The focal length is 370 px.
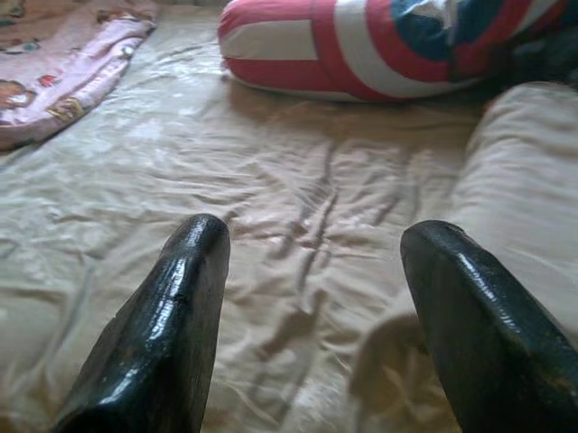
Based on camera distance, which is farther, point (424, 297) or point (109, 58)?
point (109, 58)

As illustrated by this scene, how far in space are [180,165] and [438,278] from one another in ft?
2.135

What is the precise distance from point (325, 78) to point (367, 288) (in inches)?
19.38

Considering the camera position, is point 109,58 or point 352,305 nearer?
point 352,305

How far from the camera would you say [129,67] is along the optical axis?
101.1cm

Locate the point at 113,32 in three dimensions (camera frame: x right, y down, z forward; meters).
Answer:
(-0.526, -0.545, 1.068)

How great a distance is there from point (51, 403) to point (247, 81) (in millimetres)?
723

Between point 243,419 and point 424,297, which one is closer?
point 424,297

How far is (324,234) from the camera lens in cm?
53.9

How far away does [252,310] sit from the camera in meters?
0.441

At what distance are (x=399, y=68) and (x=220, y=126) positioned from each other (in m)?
0.385

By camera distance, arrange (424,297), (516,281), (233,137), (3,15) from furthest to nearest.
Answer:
(3,15)
(233,137)
(424,297)
(516,281)

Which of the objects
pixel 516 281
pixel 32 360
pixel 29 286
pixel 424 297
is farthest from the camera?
pixel 29 286

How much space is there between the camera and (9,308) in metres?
0.458

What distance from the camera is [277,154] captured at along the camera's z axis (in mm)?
700

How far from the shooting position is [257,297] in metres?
0.453

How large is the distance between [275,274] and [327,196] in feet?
0.618

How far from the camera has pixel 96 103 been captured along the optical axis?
852 millimetres

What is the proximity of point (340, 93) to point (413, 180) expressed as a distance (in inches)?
11.12

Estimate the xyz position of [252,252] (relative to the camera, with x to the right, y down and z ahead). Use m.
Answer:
(-0.054, 0.050, 0.512)

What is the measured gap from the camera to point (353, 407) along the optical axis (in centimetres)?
36.3

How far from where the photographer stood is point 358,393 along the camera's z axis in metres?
0.367

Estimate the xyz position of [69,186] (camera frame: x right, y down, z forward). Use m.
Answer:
(-0.387, -0.053, 0.635)
